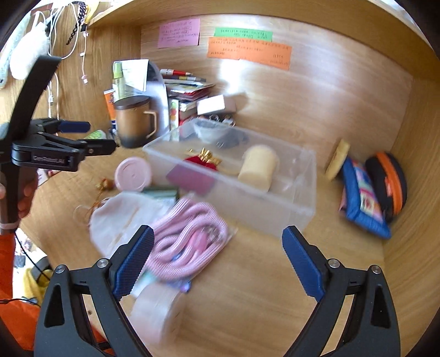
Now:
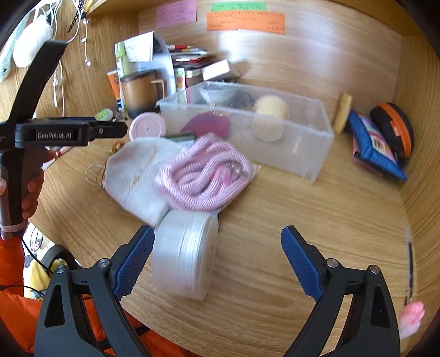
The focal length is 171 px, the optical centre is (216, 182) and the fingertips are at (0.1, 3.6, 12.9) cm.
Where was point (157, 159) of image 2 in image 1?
[138, 217]
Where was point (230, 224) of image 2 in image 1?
[200, 286]
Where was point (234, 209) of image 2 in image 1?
[205, 272]
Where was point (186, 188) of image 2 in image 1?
[160, 256]
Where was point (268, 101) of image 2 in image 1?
[258, 153]
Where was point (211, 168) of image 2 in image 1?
[187, 234]
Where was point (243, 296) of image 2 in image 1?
[203, 346]
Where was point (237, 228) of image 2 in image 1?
[206, 291]
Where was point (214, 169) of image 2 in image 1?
[190, 234]
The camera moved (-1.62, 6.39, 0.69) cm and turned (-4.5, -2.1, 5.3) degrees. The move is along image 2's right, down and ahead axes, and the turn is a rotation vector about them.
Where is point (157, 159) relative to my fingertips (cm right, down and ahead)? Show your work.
Same point in image 1: (138, 217)
Lens distortion: too large to triangulate
Depth by eye ≈ 19.4 cm
Right of the camera ≈ -7.1 cm
Down from the camera ≈ -2.8 cm
From the fingertips = (right, down, depth) − fingertips = (-7.1, -2.8, 19.4) − (0.1, 3.6, 12.9) = (-7.2, -6.4, 6.5) cm
Is that point where the fingertips would close? no
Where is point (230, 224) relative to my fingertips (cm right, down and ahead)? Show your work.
Same point in image 1: (200, 286)
Lens distortion: too large to triangulate
Depth by eye ≈ 17.5 cm
Right of the camera = (x − centre x) × depth / focal length = (230 − 216) × 17.5 / 171 = 1.4 cm
Down from the camera = (y − centre y) × depth / focal length = (224 − 182) × 17.5 / 171 = 4.3 cm
From the fingertips = (right, down, depth) − fingertips = (1.4, 4.3, 17.5) − (0.1, 3.6, 12.9) = (1.3, 0.7, 4.6) cm
Is that point where the fingertips would close? no
